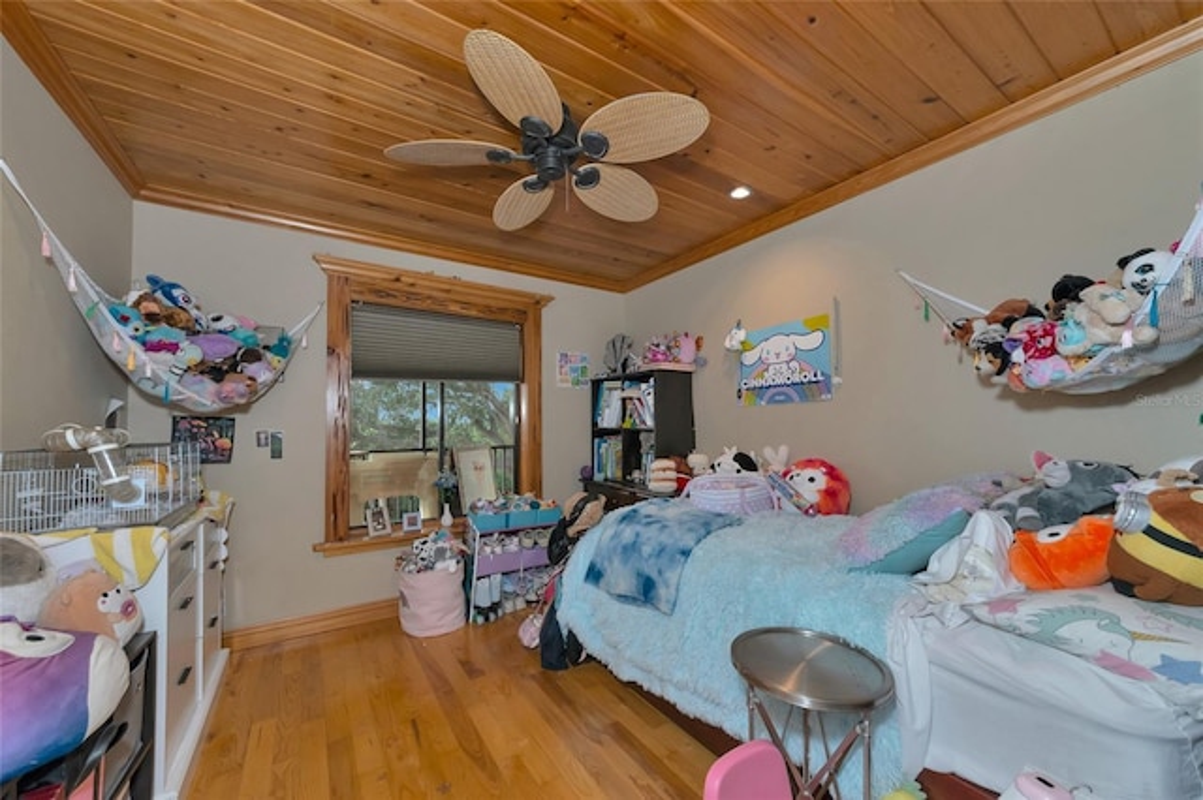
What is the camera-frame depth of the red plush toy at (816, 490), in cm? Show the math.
Edge pixels: (799, 459), (846, 514)
True size across the view ~ 34.9 cm
Apparent size = sqrt((846 - 799)**2 + (514 - 459)**2) = 72 px
Focal length ~ 460 px
Distance = focal length * true size / apparent size = 460 * 34.9 / 72 = 223.0 cm
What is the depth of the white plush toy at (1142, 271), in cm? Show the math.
Edge pixels: (1117, 264), (1169, 264)
True size across the view ~ 14.6 cm
Apparent size = 1169 - 1117 = 52 px
Distance = focal length * true size / apparent size = 460 * 14.6 / 52 = 129.2 cm
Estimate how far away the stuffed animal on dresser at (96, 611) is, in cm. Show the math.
Edge pixels: (43, 602), (142, 624)
True size across the view ~ 24.6 cm
Apparent size = sqrt((142 - 43)**2 + (624 - 602)**2) = 101 px
Distance = focal length * true size / apparent size = 460 * 24.6 / 101 = 112.0 cm
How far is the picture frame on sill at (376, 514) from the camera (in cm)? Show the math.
Edge pixels: (374, 498), (380, 536)
True size across the view ~ 24.5 cm
Apparent size = sqrt((380 - 374)**2 + (536 - 498)**2) = 38 px
Distance = focal length * true size / apparent size = 460 * 24.5 / 38 = 296.6 cm
